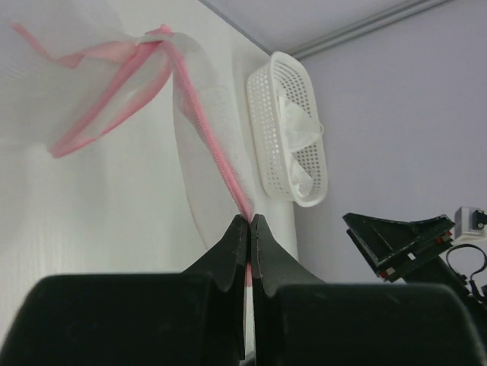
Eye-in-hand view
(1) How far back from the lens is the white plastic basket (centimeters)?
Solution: 74.6
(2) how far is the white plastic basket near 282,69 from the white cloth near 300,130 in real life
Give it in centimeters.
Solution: 16.5
